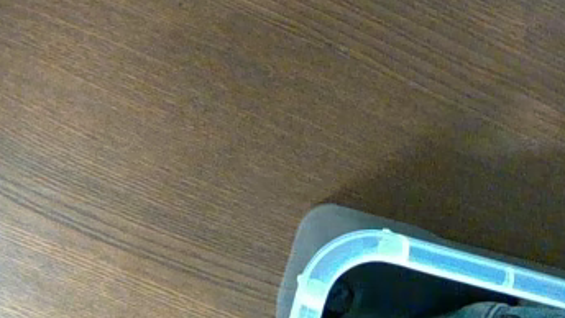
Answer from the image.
How far back from the lens is the spot at x=486, y=127?
Answer: 0.341 meters
What is the Euclidean distance between the spot at x=411, y=54 and the spot at x=426, y=263?
Answer: 0.164 meters
Judge whether the spot at x=457, y=89 lies more than 0.7 meters away from the camera. Reply YES or NO.
Answer: NO
For the log: distance between the spot at x=250, y=27 and the spot at x=403, y=145?
Answer: 0.119 meters
